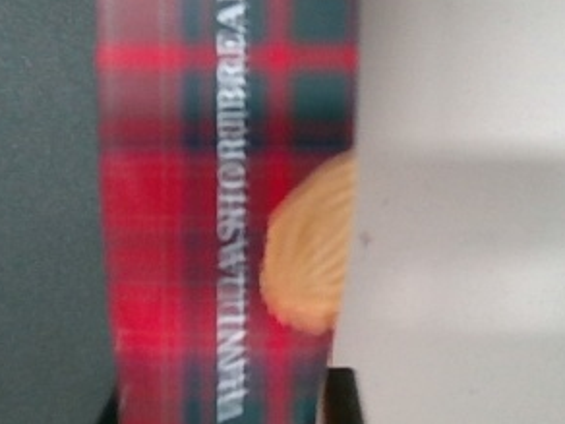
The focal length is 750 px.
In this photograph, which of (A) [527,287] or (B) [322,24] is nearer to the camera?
(B) [322,24]

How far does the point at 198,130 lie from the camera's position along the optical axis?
0.364ft

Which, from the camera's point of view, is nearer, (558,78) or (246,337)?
(246,337)

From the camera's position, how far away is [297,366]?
120mm

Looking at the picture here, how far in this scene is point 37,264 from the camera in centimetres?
22.2

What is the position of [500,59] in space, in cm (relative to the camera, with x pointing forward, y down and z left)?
(21.9, -4.5, -6.5)

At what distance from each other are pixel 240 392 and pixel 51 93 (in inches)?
4.97

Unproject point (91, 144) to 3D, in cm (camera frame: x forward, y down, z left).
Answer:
(21.7, -2.0, 5.5)

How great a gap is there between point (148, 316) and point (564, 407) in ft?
0.55

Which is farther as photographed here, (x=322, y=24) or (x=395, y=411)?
(x=395, y=411)

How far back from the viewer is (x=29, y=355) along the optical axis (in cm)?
22.6

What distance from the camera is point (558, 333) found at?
0.772 ft

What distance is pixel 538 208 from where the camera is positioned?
0.23 meters

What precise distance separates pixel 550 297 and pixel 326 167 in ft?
0.48

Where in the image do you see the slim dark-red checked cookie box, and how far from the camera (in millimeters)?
[225,169], 112 millimeters

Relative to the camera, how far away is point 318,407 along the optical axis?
0.12 m

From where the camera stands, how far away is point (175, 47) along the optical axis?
0.11 meters

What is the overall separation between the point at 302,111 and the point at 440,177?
123 millimetres
